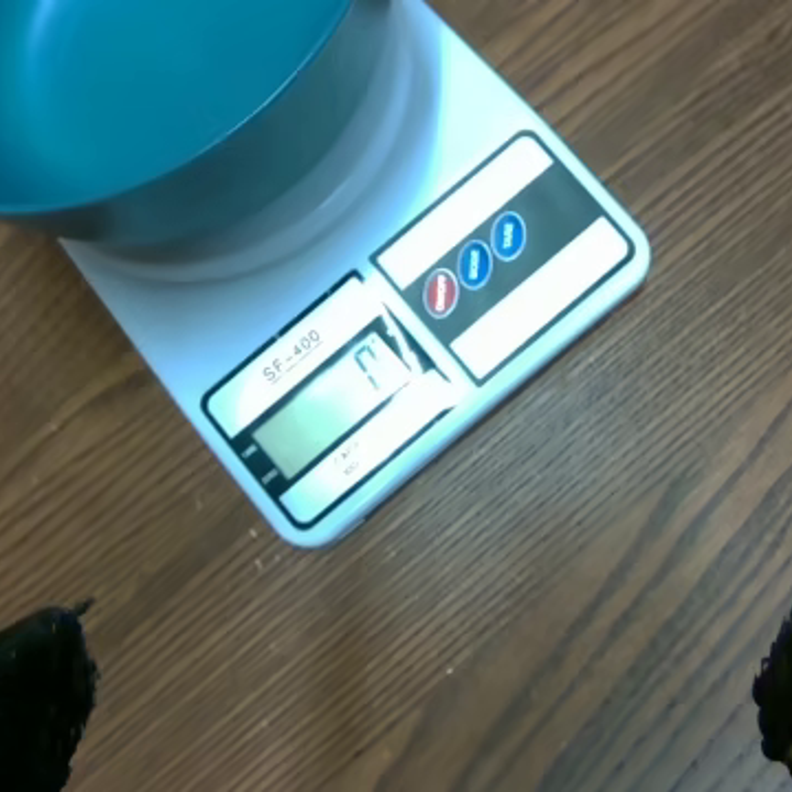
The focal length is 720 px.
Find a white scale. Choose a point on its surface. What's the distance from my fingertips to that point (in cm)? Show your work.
Where the fingertips would meet: at (433, 650), depth ≈ 9.5 cm
White scale: at (342, 328), depth ≈ 23.2 cm
Forward = object depth - fingertip depth = 23.2 - 9.5 = 13.7 cm
Right of the fingertips ≈ -3.1 cm
Down from the fingertips ≈ -5.6 cm
Distance = √(forward² + right² + down²) = √(13.7² + (-3.1)² + (-5.6)²) = 15.1 cm
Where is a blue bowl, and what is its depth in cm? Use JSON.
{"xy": [108, 122], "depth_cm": 23.5}
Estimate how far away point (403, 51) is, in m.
0.232
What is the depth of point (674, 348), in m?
0.236
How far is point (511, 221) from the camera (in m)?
0.231
